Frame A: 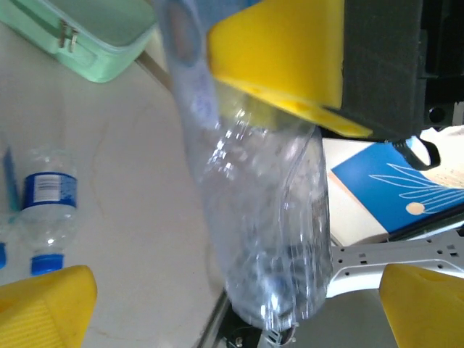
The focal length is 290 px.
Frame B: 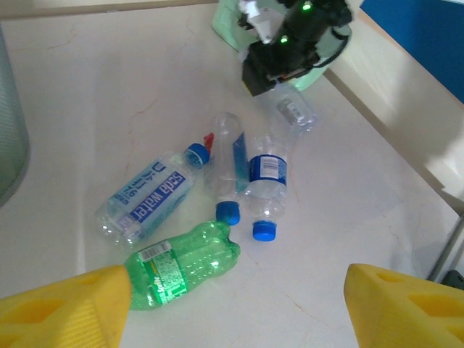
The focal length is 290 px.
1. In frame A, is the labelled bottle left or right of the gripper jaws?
left
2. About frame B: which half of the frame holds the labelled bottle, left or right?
left
